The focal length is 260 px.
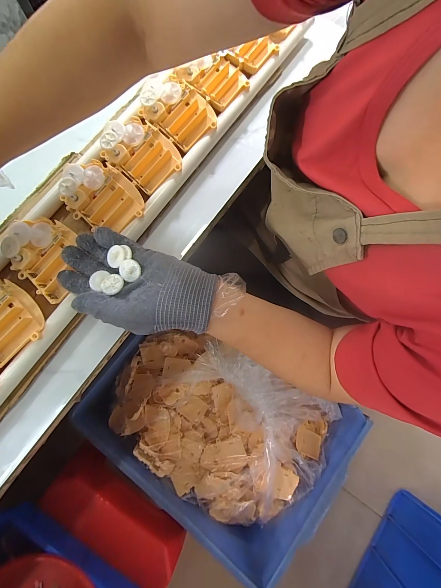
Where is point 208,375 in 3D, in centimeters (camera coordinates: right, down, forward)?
(-3.2, 18.1, 61.1)

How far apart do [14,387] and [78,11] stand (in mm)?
340

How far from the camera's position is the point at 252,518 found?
622 millimetres

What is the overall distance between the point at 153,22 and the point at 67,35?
0.066 metres

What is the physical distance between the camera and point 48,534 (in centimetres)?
49.1

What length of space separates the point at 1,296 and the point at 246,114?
0.381 metres

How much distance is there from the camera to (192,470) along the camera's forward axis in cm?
60.0

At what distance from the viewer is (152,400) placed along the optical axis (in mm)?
600

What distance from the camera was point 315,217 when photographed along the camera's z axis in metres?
0.246

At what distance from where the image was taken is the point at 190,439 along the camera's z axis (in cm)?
59.4

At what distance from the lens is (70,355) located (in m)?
0.297

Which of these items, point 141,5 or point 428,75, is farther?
point 141,5

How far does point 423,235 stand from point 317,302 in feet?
0.922

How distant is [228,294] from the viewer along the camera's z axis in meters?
0.237

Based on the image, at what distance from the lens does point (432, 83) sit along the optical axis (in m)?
0.161

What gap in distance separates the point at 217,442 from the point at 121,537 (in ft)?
0.812

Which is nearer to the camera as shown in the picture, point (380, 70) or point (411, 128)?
point (380, 70)

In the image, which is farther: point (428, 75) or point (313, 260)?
point (313, 260)

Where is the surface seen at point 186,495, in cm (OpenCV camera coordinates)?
(-7.8, 43.5, 59.6)

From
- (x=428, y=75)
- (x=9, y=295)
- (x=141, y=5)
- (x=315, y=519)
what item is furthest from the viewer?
(x=315, y=519)

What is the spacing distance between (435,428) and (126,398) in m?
0.576

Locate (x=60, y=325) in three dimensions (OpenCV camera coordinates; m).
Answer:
(-0.176, 0.033, 0.282)

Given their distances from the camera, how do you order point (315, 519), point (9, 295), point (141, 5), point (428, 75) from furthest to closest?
point (315, 519) → point (9, 295) → point (141, 5) → point (428, 75)
